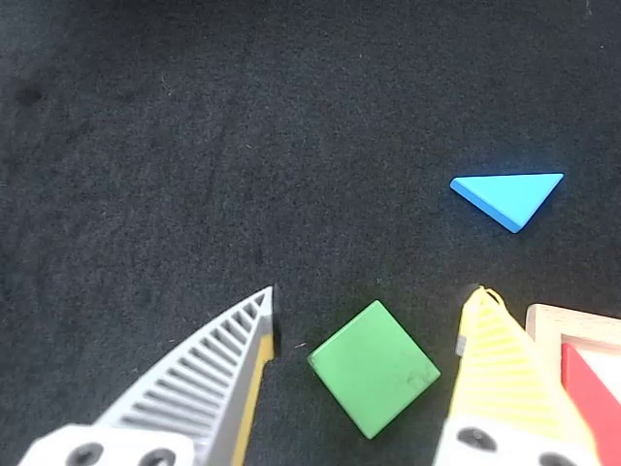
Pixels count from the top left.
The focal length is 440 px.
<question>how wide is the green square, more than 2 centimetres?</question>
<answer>Yes</answer>
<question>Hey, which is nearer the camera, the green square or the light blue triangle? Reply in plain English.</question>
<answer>The green square, by the look of it.</answer>
